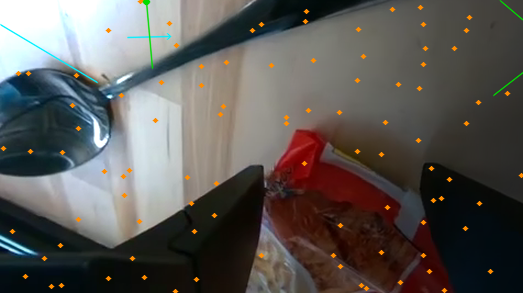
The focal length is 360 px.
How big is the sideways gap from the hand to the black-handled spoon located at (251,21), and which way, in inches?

Seen from the wrist camera, the black-handled spoon located at (251,21) is offset from the fingertips by 1.0 inches to the left.

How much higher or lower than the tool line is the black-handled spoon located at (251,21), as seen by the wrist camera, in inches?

In the wrist camera image, the vertical offset of the black-handled spoon located at (251,21) from the gripper's pointing line is 1.8 inches up.

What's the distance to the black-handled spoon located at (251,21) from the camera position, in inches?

The range from the camera to the black-handled spoon located at (251,21) is 3.9 inches.

